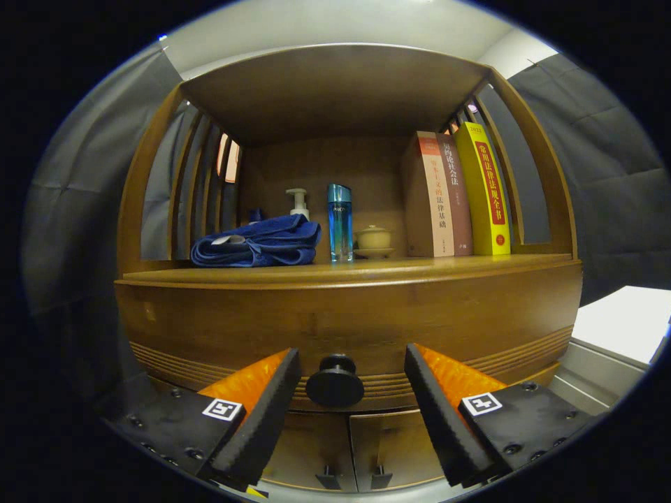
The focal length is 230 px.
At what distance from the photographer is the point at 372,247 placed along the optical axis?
519 millimetres

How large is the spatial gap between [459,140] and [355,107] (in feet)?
0.877

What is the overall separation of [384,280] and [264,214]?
513 millimetres

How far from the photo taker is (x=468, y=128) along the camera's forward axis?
0.325 meters

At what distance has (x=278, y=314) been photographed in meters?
0.199

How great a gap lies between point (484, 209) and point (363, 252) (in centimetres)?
28.4

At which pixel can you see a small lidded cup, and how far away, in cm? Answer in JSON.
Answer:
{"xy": [374, 239], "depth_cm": 51.5}

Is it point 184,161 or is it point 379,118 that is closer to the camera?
point 184,161

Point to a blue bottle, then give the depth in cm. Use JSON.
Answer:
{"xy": [340, 222], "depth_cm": 54.5}

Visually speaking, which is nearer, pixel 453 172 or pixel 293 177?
pixel 453 172

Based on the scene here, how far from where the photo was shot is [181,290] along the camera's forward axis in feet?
0.685

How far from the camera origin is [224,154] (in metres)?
0.502

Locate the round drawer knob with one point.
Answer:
(335,381)

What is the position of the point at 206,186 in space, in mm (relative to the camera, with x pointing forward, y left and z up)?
(447, 297, 174)

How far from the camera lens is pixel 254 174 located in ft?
2.027

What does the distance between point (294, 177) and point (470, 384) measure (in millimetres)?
643

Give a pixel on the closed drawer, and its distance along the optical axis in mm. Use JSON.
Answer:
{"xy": [347, 328], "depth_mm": 195}

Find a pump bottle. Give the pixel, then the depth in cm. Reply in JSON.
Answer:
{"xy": [298, 202], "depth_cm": 58.0}

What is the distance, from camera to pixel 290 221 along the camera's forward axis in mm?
403

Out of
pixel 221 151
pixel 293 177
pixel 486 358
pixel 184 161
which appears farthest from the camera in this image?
pixel 293 177

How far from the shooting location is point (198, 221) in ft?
1.436

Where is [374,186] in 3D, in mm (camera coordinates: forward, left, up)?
(592, -103, 202)

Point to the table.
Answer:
(347, 269)
